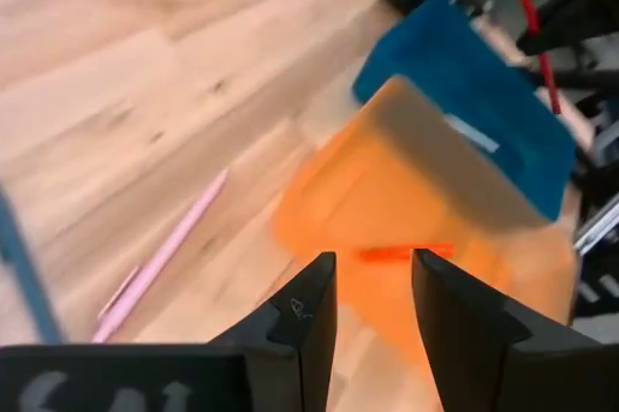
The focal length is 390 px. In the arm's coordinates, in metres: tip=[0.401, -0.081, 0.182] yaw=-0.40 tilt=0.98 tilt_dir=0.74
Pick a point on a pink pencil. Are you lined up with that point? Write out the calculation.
Pink pencil: at (112, 316)
Spot straight below the gripper: (202, 349)
Offset right in the picture ≈ -0.055 m
Offset up in the picture ≈ 0.015 m
Picture right, in the arm's axes = (cos(yaw), sin(yaw)) = (cos(-0.40), sin(-0.40)) = (0.921, -0.389)
Picture up, in the arm's axes = (-sin(yaw), cos(yaw)) = (0.389, 0.921)
Move = offset right × picture right + offset up × picture up = -0.055 × (0.921, -0.389) + 0.015 × (0.389, 0.921) = (-0.045, 0.035) m
New position = tip + move = (0.401, -0.081) + (-0.045, 0.035) = (0.356, -0.046) m
Distance to move = √((-0.045)² + 0.035²) = 0.057 m
Lined up (within 0.02 m)? 0.057 ≥ 0.02, so no
